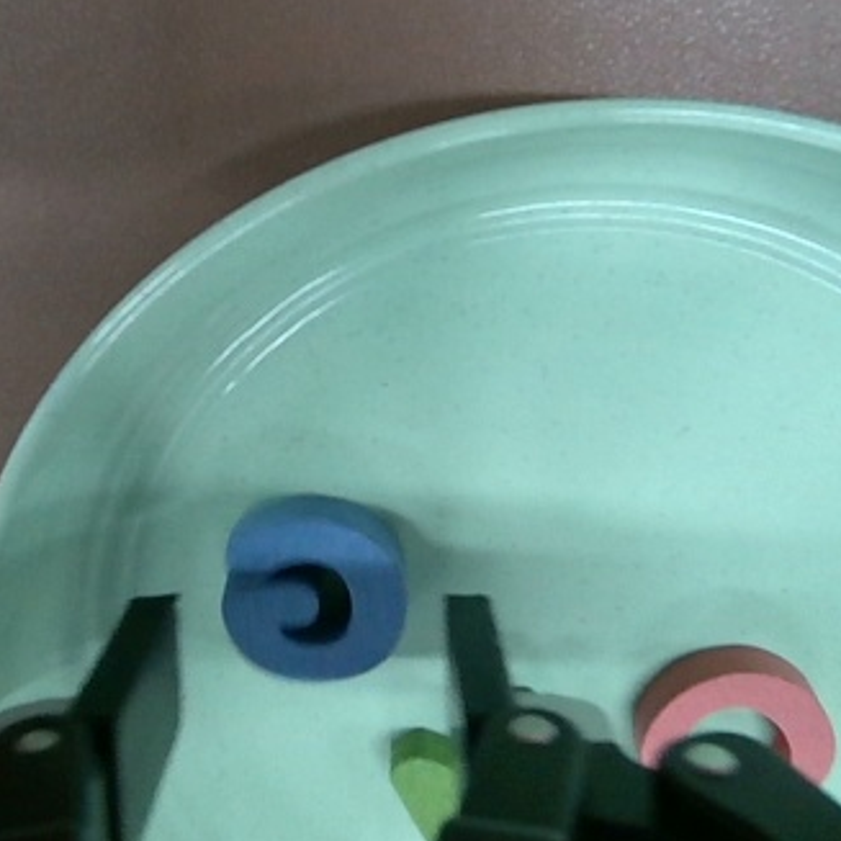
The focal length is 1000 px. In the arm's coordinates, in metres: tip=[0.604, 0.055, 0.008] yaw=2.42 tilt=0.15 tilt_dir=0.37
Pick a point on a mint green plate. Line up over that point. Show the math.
Mint green plate: at (780, 333)
Where the gripper would land: (308, 646)
Offset right in the image: about 0.074 m
Offset up in the image: about 0.052 m
Image right, in the arm's axes = (cos(yaw), sin(yaw)) = (cos(2.42), sin(2.42)) = (-0.751, 0.661)
Image up, in the arm's axes = (-sin(yaw), cos(yaw)) = (-0.661, -0.751)
Move = offset right * image right + offset up * image up = 0.074 * (-0.751, 0.661) + 0.052 * (-0.661, -0.751) = (-0.090, 0.010) m
Target = tip + move = (0.604, 0.055) + (-0.090, 0.010) = (0.514, 0.065) m
Distance to move = sqrt((-0.090)^2 + 0.010^2) = 0.091 m
Lined up to begin with (within 0.02 m)? 0.091 >= 0.02, so no
